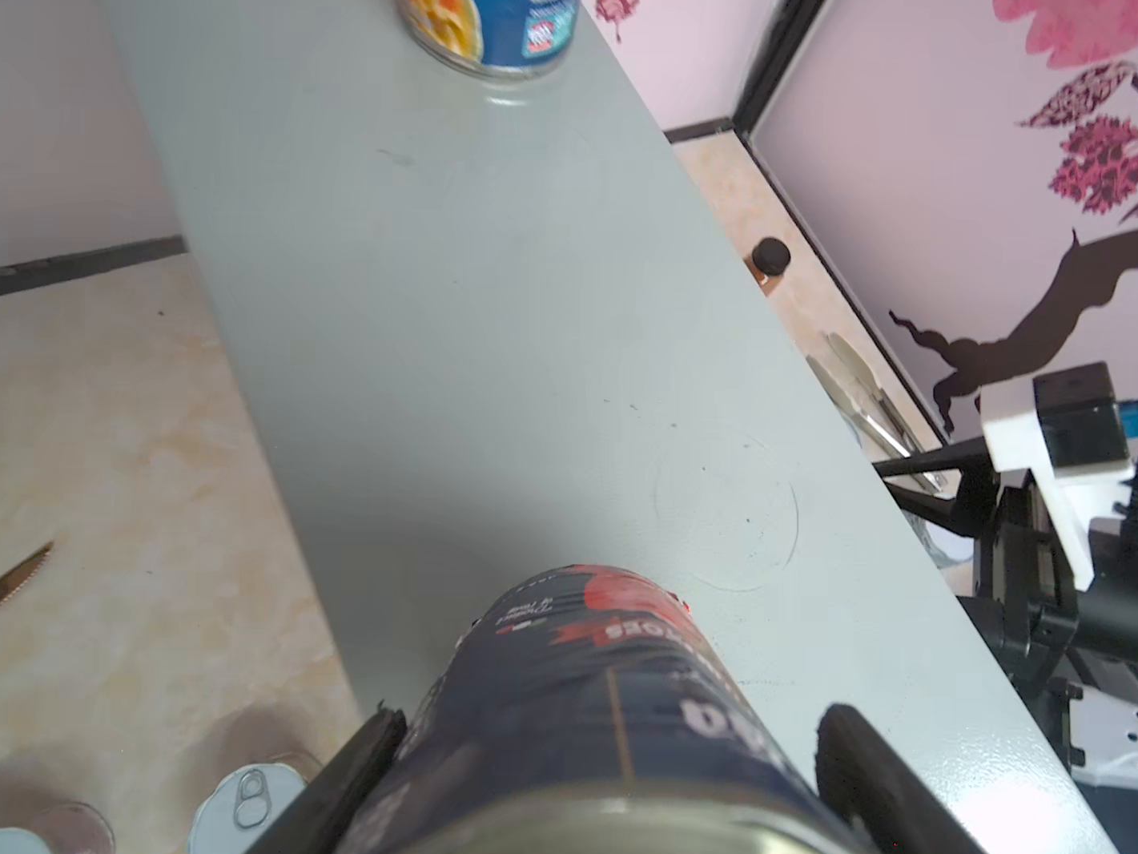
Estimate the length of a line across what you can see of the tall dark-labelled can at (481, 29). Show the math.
Actual span ≈ 7.2 cm
Opposite edges: (409, 29), (573, 29)
Apparent span = 573 - 409 = 164 px
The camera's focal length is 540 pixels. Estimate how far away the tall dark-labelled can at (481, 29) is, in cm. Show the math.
Distance from the camera = focal length · actual span / apparent span = 540 · 7.2 / 164 = 23.7 cm
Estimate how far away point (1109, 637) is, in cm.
25.4
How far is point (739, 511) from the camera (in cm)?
20.6
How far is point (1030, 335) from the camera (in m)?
0.658
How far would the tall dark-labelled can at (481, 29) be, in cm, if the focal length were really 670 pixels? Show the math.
Distance from the camera = focal length · actual span / apparent span = 670 · 7.2 / 164 = 29.4 cm
